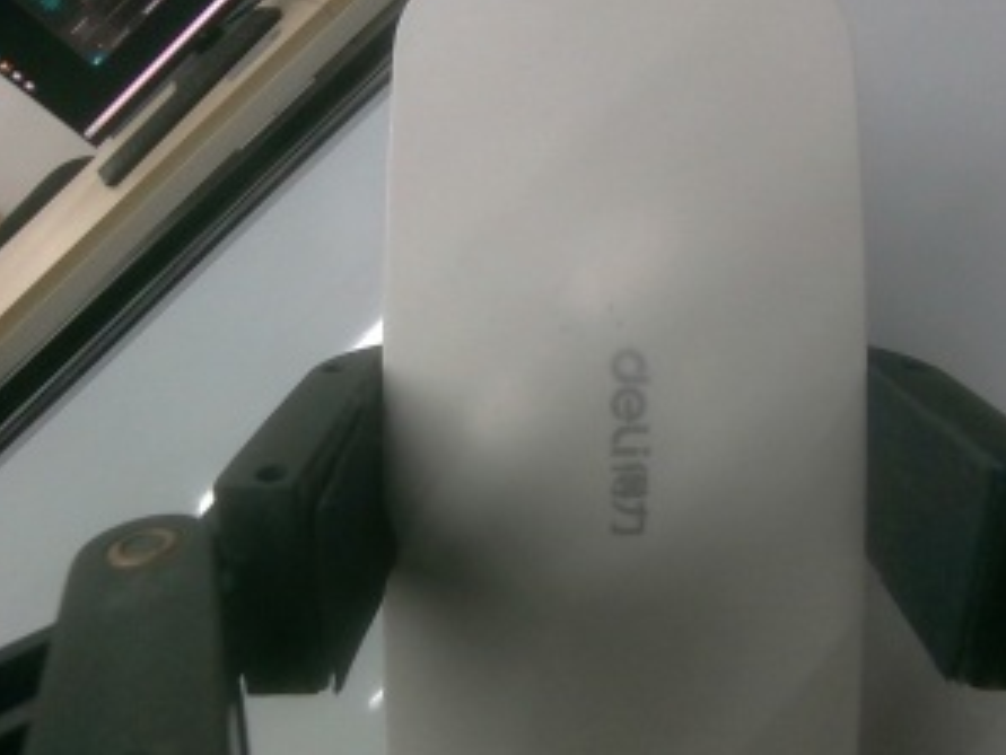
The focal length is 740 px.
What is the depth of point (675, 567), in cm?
9.0
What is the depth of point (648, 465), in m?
0.09
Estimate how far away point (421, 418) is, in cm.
9.2
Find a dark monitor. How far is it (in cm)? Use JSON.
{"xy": [79, 15], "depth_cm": 132.9}
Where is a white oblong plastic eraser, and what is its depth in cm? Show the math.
Location: (628, 255)
Endpoints: (384, 352), (862, 352)
Span in pixels = 862 - 384 = 478 px
True span ≈ 6.0 cm
Depth = focal length * true span / span in pixels = 740 * 6.0 / 478 = 9.3 cm
